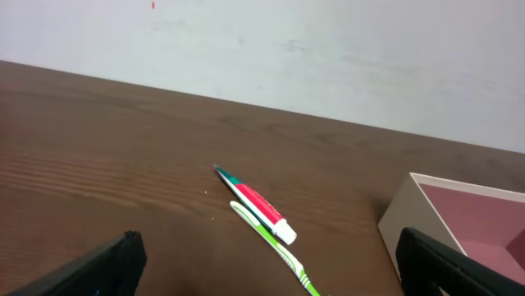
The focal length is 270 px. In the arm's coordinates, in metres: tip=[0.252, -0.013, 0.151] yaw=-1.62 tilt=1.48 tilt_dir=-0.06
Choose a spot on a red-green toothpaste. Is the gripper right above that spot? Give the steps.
Red-green toothpaste: pixel (254, 201)
Spot straight below the gripper: below the image
Gap right in the image ≈ 0.019 m
Gap up in the image ≈ 0.181 m
Image right, in the arm's axes = (cos(yaw), sin(yaw)) = (cos(-1.62), sin(-1.62)) = (-0.049, -0.999)
Image up, in the arm's axes = (-sin(yaw), cos(yaw)) = (0.999, -0.049)
Move = gap right · image right + gap up · image up = 0.019 · (-0.049, -0.999) + 0.181 · (0.999, -0.049) = (0.180, -0.028) m
New position = tip + move = (0.252, -0.013) + (0.180, -0.028) = (0.432, -0.041) m
Distance to move = √(0.180² + (-0.028)²) = 0.182 m
Lined up (within 0.02 m)? 0.182 ≥ 0.02, so no
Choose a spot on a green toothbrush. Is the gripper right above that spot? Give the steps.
Green toothbrush: pixel (247, 216)
Spot straight below the gripper: below the image
Gap right in the image ≈ 0.013 m
Gap up in the image ≈ 0.165 m
Image right, in the arm's axes = (cos(yaw), sin(yaw)) = (cos(-1.62), sin(-1.62)) = (-0.049, -0.999)
Image up, in the arm's axes = (-sin(yaw), cos(yaw)) = (0.999, -0.049)
Move = gap right · image right + gap up · image up = 0.013 · (-0.049, -0.999) + 0.165 · (0.999, -0.049) = (0.164, -0.021) m
New position = tip + move = (0.252, -0.013) + (0.164, -0.021) = (0.416, -0.034) m
Distance to move = √(0.164² + (-0.021)²) = 0.165 m
Lined up (within 0.02 m)? 0.165 ≥ 0.02, so no
